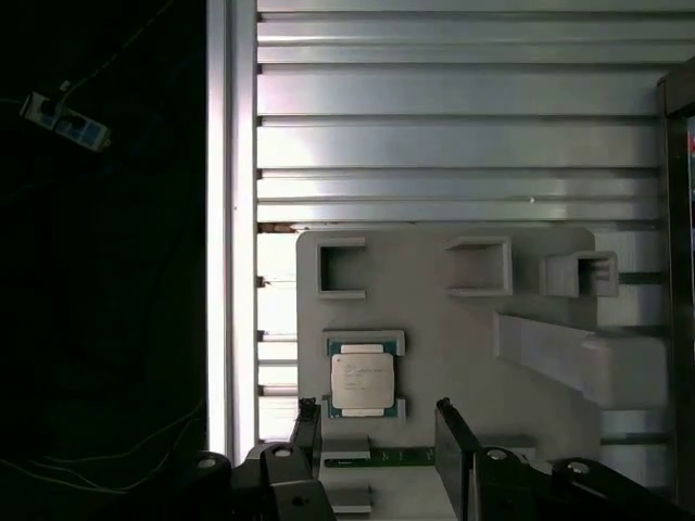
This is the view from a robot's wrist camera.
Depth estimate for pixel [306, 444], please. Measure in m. 0.122 m
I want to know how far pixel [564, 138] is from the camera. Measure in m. 0.319 m
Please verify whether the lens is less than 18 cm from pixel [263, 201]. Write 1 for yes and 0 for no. 0
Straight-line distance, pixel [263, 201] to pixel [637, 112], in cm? 28.8 cm
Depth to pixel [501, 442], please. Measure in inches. 11.9 in
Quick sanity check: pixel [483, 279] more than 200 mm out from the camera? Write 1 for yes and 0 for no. 1
